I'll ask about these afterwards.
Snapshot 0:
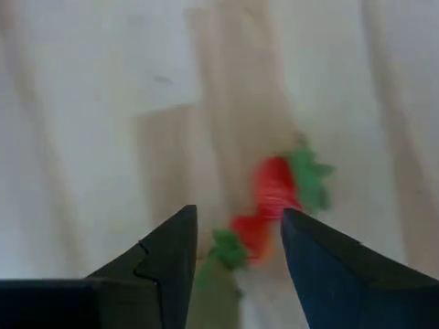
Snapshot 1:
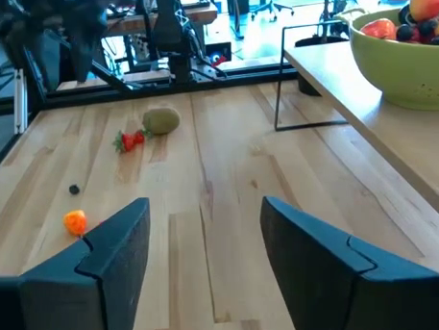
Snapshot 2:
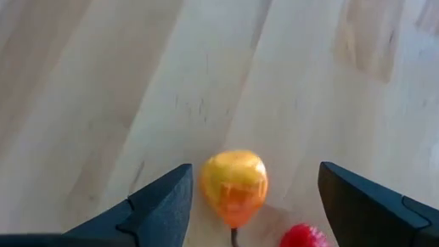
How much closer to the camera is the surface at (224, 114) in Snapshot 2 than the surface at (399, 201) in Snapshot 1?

11.2 inches

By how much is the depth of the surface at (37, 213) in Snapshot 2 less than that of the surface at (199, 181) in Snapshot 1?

14.1 inches

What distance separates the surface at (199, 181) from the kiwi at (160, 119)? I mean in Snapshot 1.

About 6.8 inches

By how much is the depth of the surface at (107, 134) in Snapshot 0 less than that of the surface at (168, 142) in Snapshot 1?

16.5 inches

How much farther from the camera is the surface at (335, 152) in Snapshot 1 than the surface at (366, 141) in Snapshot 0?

15.0 inches

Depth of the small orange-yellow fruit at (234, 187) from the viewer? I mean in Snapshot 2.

About 4.7 inches

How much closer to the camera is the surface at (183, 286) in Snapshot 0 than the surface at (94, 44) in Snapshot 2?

2.6 inches

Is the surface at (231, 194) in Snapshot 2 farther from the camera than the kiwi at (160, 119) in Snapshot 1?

Nope

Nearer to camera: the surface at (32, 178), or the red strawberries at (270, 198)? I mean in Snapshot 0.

The red strawberries at (270, 198)

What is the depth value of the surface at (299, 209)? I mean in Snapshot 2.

About 5.7 inches

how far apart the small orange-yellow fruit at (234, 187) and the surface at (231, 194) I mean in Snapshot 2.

About 0.1 inches

